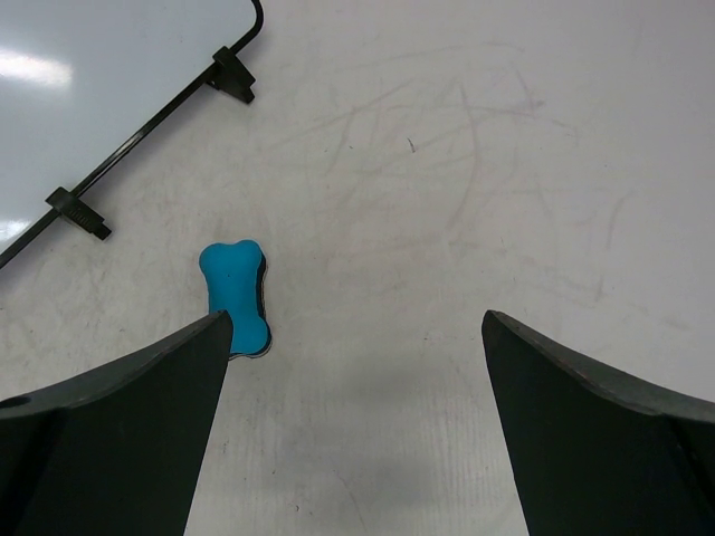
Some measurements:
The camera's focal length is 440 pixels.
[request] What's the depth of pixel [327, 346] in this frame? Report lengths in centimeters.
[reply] 27.3 cm
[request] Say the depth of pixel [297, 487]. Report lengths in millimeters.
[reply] 246 mm
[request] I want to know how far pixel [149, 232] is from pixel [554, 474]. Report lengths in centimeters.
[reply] 28.5 cm
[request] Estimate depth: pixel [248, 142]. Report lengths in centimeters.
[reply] 32.4 cm
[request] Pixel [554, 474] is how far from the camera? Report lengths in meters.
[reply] 0.097 m
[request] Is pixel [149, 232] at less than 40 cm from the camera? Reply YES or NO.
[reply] YES
